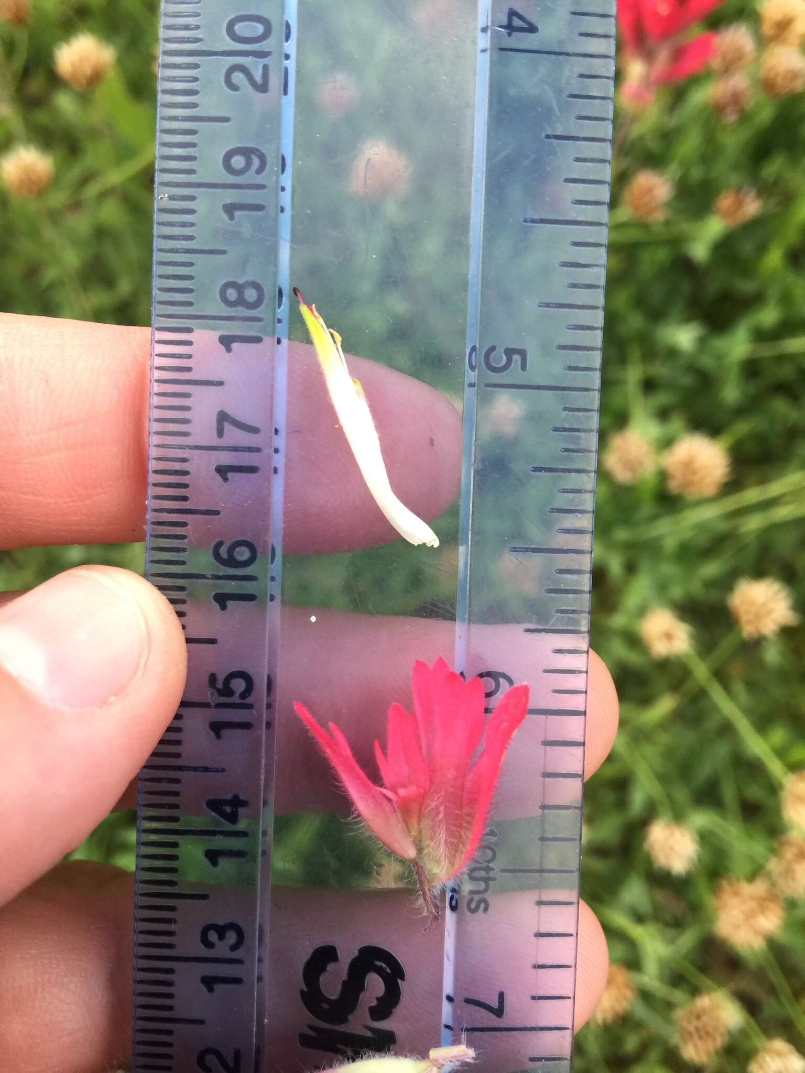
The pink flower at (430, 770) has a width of 16 millimeters.
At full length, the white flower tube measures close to 22 millimeters.
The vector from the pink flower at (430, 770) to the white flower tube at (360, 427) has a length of 27 millimeters.
